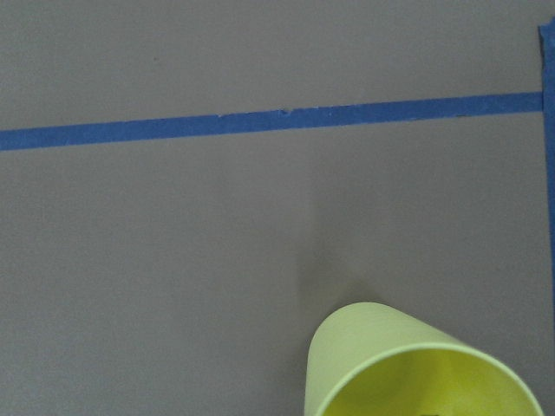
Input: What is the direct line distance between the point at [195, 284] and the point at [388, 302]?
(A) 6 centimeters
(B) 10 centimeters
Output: (B)
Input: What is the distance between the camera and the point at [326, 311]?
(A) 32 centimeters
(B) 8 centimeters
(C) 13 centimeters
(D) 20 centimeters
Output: (D)
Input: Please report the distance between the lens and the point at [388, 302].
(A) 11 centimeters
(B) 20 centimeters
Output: (B)
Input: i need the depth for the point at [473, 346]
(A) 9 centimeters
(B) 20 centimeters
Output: (B)
